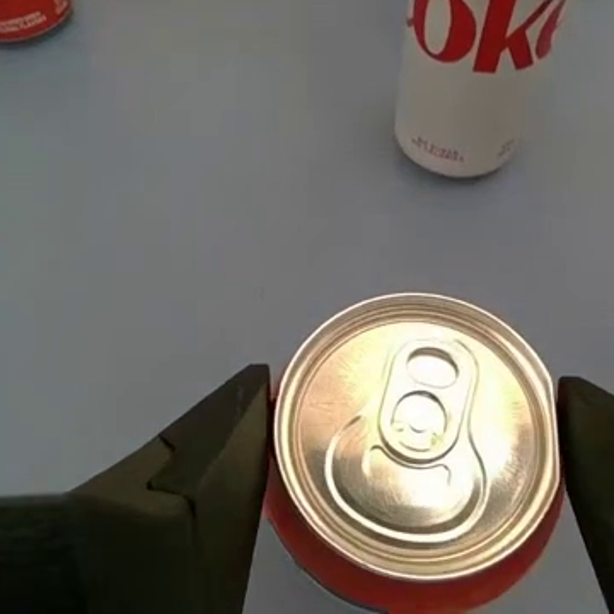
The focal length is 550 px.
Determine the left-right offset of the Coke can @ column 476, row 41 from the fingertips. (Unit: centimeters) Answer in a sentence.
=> Relative to the jaws, the side-to-side position of the Coke can @ column 476, row 41 is 3.2 cm right.
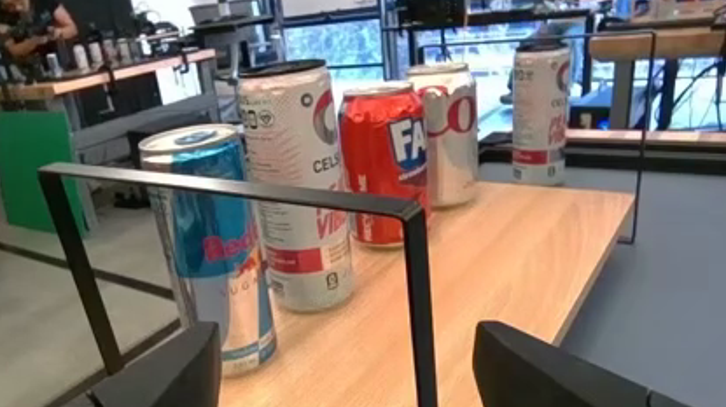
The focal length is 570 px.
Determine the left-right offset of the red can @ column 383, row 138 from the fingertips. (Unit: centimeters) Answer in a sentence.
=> Relative to the jaws, the side-to-side position of the red can @ column 383, row 138 is 5.5 cm right.
